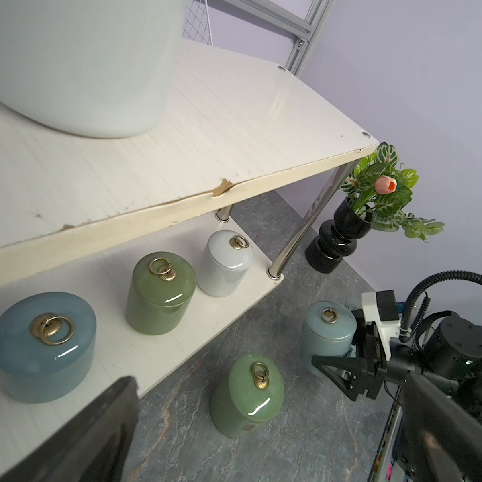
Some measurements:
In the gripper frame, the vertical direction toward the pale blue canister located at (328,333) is down.
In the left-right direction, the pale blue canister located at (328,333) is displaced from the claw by 9.2 centimetres to the right.
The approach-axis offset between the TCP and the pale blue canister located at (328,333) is 22.7 centimetres.
